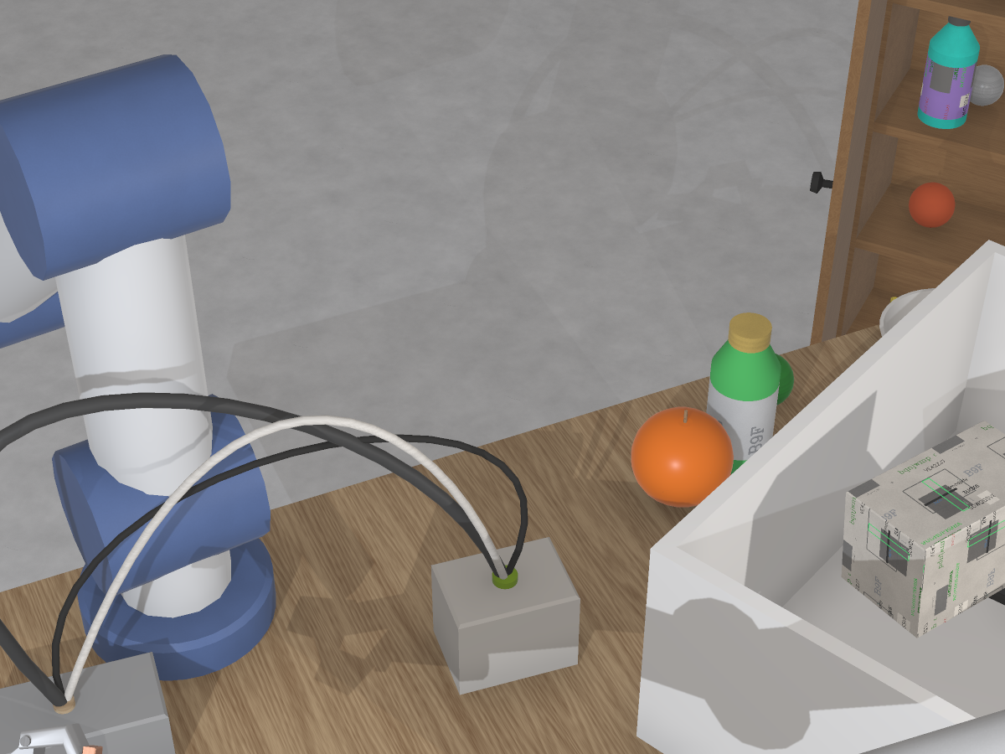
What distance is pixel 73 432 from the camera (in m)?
2.64

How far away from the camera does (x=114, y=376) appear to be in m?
1.05

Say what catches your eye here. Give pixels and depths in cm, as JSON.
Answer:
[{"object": "bottle", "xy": [745, 385], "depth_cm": 128.0}]

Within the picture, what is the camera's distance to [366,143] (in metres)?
3.24

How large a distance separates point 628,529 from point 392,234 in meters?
1.79

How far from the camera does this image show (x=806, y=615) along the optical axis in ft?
4.01

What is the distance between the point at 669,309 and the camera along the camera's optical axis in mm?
2865

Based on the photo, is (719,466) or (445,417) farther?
(445,417)

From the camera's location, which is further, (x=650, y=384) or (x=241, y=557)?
(x=650, y=384)

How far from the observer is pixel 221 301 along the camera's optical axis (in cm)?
288.1

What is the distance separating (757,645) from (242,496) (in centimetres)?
33.8

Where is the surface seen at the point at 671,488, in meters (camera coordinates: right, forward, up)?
(0.119, 1.271, -0.078)

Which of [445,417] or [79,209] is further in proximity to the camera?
[445,417]

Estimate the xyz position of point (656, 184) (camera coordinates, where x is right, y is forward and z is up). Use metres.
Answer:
(0.268, 3.136, 0.335)

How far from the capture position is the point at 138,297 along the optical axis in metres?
1.02

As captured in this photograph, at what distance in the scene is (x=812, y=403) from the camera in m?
1.14

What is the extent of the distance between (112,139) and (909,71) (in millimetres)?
1876

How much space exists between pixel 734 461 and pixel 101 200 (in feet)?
1.82
